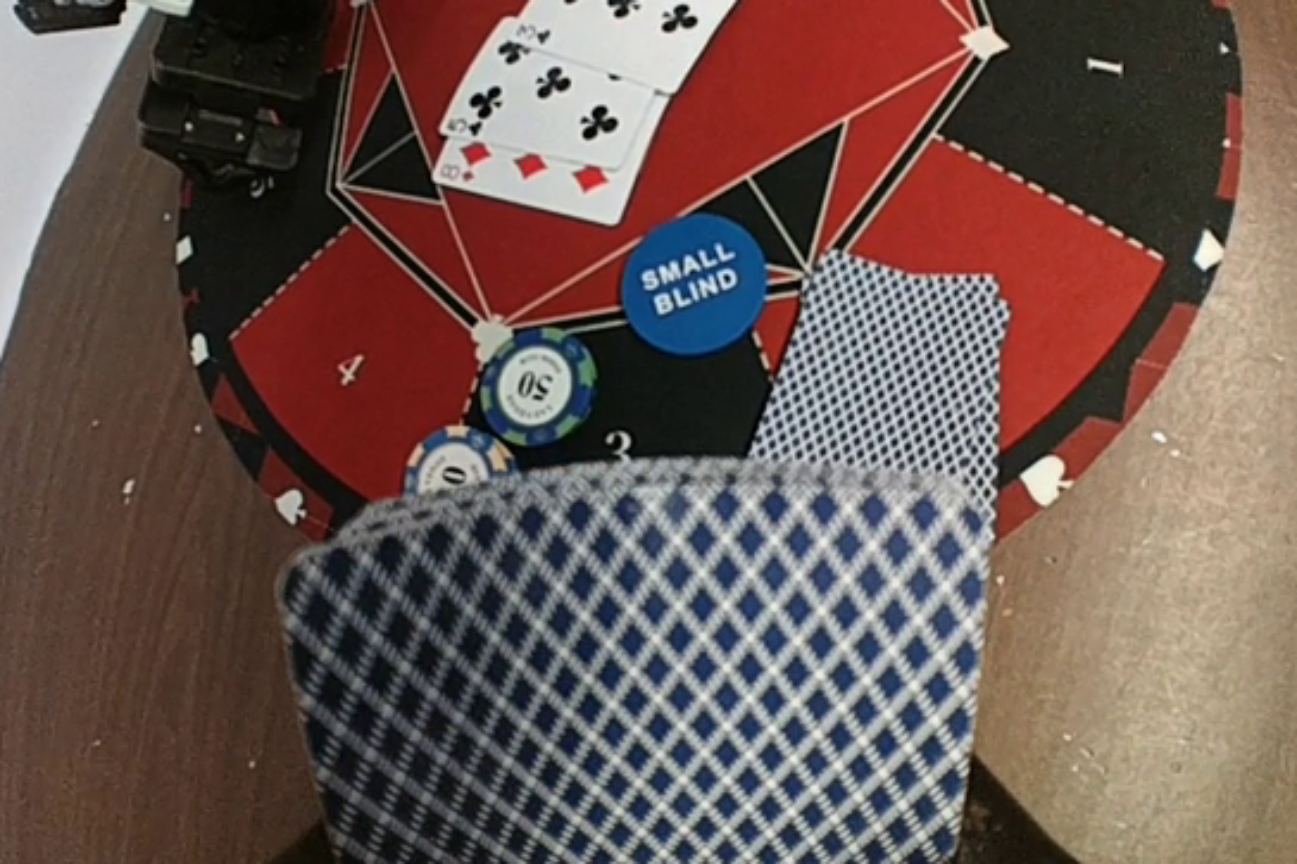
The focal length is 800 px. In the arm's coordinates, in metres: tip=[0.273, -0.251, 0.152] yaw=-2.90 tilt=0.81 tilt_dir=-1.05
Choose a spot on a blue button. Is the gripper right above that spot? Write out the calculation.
Blue button: pixel (698, 274)
Where the gripper would land: (677, 740)
Offset right in the image ≈ -0.031 m, after correcting for the viewing angle (in raw pixels, the point is right of the landing spot)
Offset up in the image ≈ 0.122 m
Image right, in the arm's axes = (cos(yaw), sin(yaw)) = (cos(-2.90), sin(-2.90)) = (-0.971, -0.239)
Image up, in the arm's axes = (-sin(yaw), cos(yaw)) = (0.239, -0.971)
Move = offset right × image right + offset up × image up = -0.031 × (-0.971, -0.239) + 0.122 × (0.239, -0.971) = (0.059, -0.111) m
Target = tip + move = (0.273, -0.251) + (0.059, -0.111) = (0.332, -0.362) m
Distance to move = √(0.059² + (-0.111)²) = 0.126 m
Lined up (within 0.02 m)? 0.126 ≥ 0.02, so no
